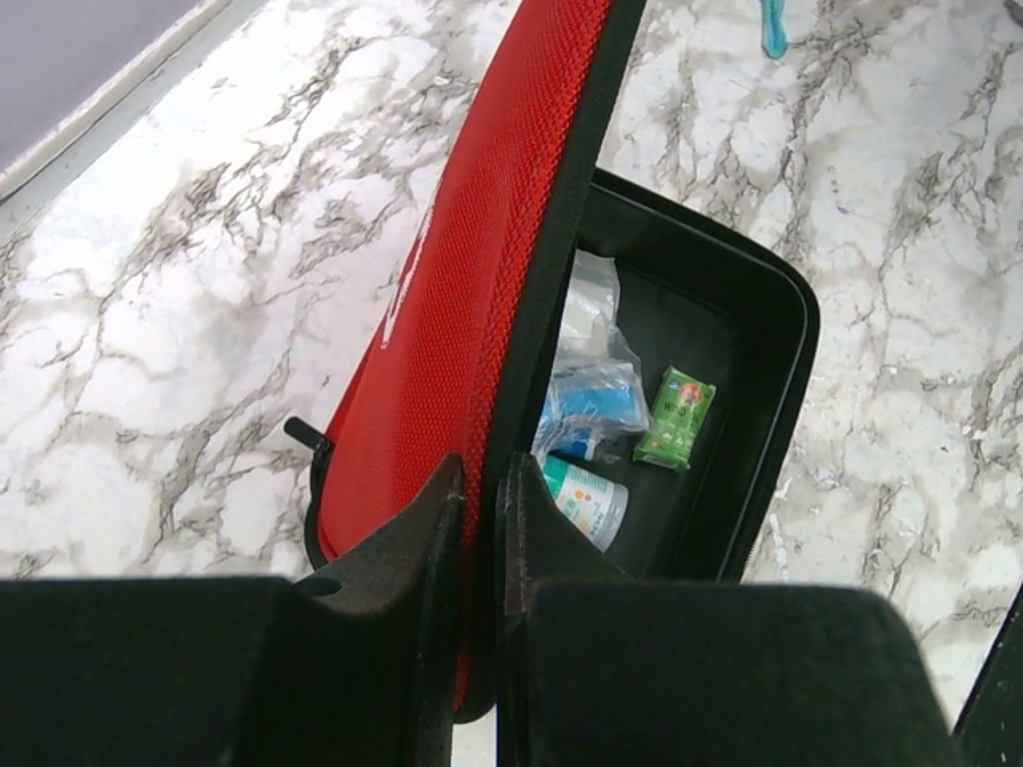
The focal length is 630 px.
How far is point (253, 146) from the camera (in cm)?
45.1
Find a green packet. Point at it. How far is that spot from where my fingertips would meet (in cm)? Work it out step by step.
Where the fingertips would meet: pixel (486, 470), depth ~ 14.9 cm
Green packet: pixel (683, 400), depth ~ 40.4 cm
Forward = object depth - fingertip depth = 40.4 - 14.9 = 25.5 cm
Right of the fingertips ~ 11.4 cm
Down from the fingertips ~ -1.3 cm
Total distance = sqrt(forward**2 + right**2 + down**2) = sqrt(25.5**2 + 11.4**2 + (-1.3)**2) = 28.0 cm
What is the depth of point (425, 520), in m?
0.101
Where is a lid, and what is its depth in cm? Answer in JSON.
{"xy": [449, 379], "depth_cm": 14.1}
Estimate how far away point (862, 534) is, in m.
0.432
